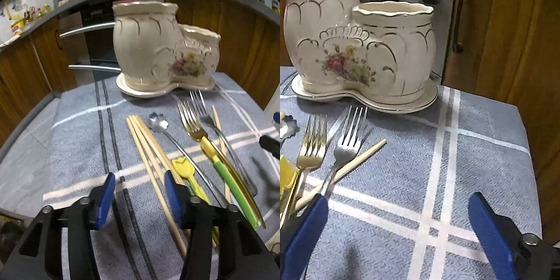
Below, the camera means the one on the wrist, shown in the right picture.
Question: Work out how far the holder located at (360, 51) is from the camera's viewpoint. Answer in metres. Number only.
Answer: 0.182

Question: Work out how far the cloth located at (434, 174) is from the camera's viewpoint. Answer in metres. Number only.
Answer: 0.189

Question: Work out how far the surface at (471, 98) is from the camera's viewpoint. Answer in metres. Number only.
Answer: 0.287

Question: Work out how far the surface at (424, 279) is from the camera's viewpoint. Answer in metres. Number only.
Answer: 0.122

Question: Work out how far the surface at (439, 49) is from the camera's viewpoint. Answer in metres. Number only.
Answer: 0.473

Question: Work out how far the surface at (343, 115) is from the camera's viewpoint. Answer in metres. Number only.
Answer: 0.236

